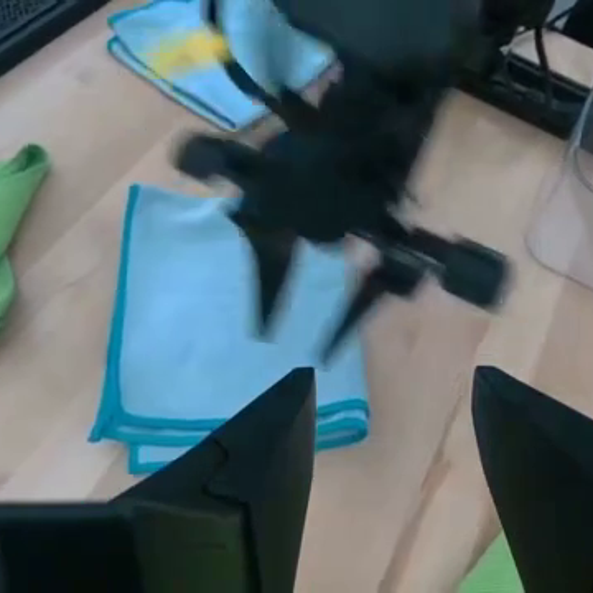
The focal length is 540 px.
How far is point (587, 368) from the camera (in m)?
0.434
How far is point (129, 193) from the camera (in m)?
0.427
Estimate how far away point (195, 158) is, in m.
0.268
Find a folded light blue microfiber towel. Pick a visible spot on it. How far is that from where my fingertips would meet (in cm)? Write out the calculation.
Where the fingertips would meet: pixel (398, 394), depth: about 11.0 cm
Folded light blue microfiber towel: pixel (221, 322), depth: about 40.0 cm
Forward = object depth - fingertip depth = 40.0 - 11.0 = 29.0 cm
Right of the fingertips: about -10.5 cm
Down from the fingertips: about -0.3 cm
Distance = sqrt(forward^2 + right^2 + down^2) = sqrt(29.0^2 + (-10.5)^2 + (-0.3)^2) = 30.8 cm
